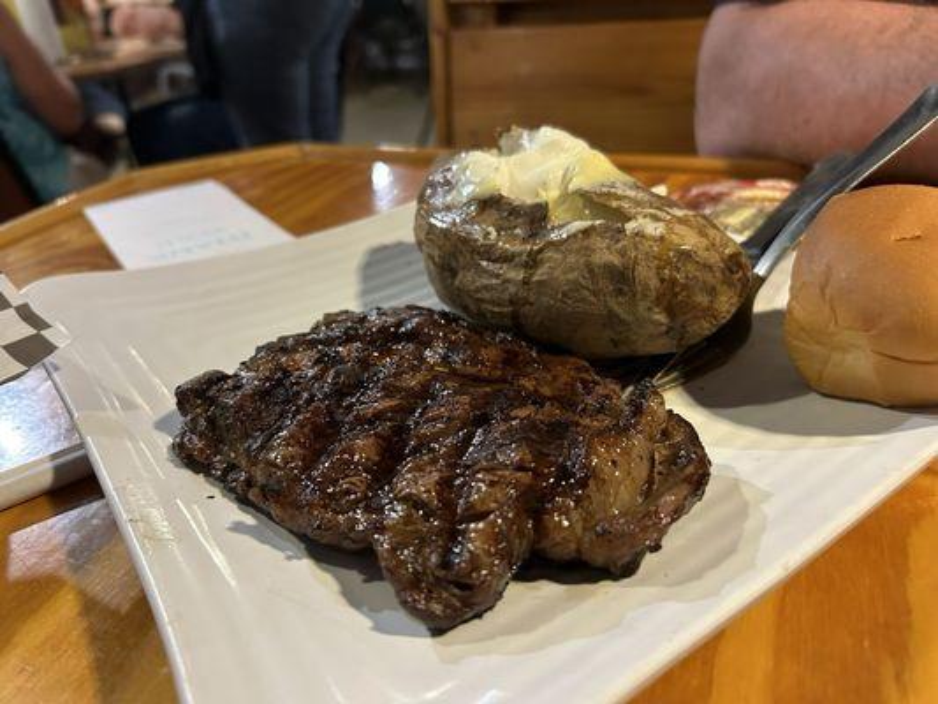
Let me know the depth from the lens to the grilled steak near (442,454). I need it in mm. About 428 mm.
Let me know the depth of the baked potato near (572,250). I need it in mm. About 482 mm.
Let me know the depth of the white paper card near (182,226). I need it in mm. About 669 mm.
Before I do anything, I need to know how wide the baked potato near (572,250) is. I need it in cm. Somewhere near 7.6 cm.
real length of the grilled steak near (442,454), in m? Best guess, 0.181 m.
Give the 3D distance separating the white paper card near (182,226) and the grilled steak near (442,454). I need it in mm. Around 298 mm, point to point.
